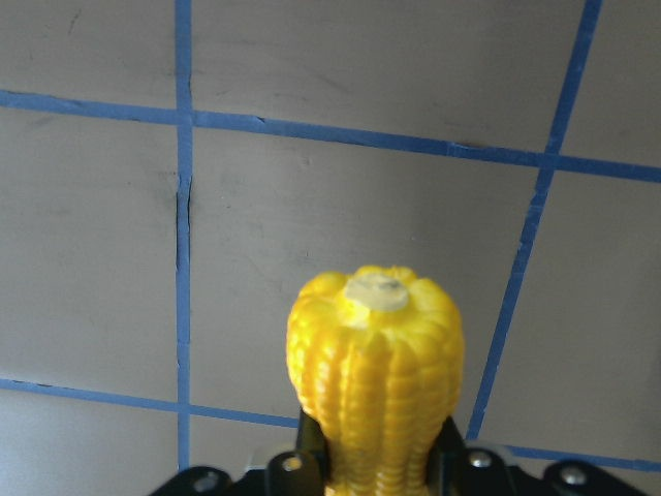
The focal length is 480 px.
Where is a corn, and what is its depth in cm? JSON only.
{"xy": [375, 340], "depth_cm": 11.1}
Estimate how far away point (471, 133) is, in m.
0.307
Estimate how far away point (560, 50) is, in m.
0.287
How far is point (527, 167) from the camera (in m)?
0.312
